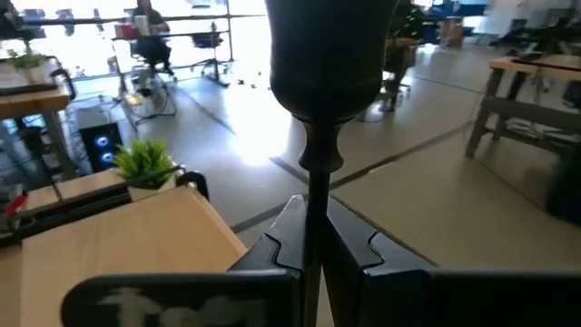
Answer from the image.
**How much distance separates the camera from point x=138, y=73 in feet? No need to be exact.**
In camera coordinates, point x=138, y=73 has a depth of 12 feet.

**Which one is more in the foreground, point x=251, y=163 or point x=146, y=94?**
Between point x=146, y=94 and point x=251, y=163, the nearer to the camera turns out to be point x=251, y=163.

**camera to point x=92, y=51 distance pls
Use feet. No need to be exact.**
Point x=92, y=51 is at a depth of 12 feet.

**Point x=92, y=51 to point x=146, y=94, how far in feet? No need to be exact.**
The segment joining point x=92, y=51 and point x=146, y=94 has a length of 4 feet.

